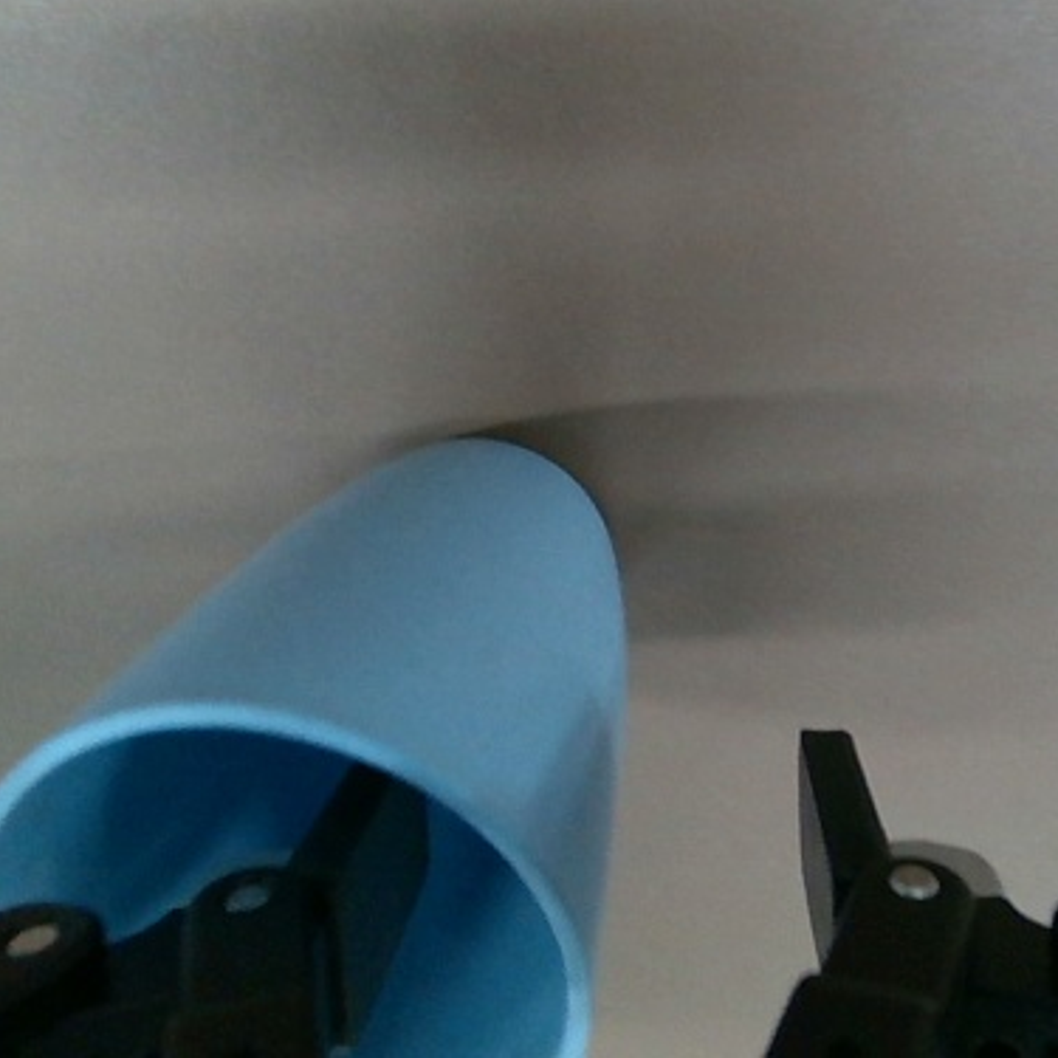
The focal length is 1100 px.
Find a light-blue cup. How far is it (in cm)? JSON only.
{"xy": [427, 633], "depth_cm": 14.2}
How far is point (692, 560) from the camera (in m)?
0.227
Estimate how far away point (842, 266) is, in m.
0.203
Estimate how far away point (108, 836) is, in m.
0.150
